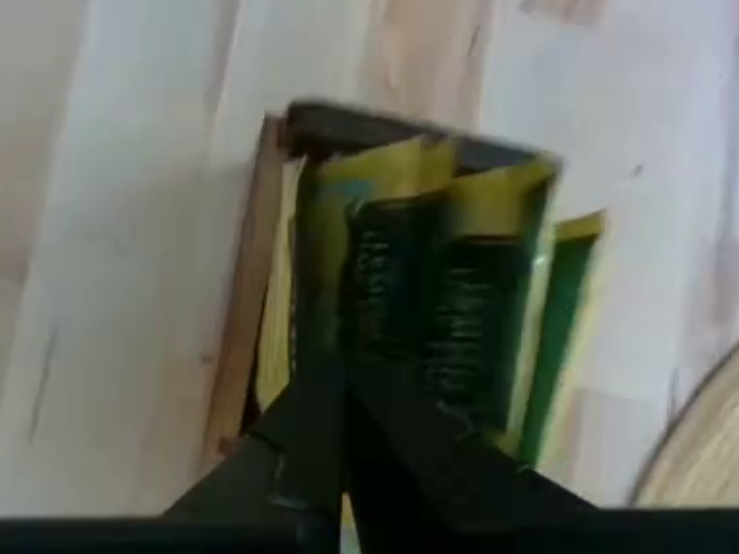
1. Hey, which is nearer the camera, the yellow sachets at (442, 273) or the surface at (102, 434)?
the yellow sachets at (442, 273)
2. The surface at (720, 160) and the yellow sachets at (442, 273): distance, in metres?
approximately 0.175 m
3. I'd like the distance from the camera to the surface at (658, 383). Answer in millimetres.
approximately 236 mm
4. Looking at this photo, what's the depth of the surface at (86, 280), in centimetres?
approximately 18.6 cm
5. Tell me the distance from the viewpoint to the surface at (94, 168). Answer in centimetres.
approximately 18.9 cm
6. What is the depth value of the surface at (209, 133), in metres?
approximately 0.200 m
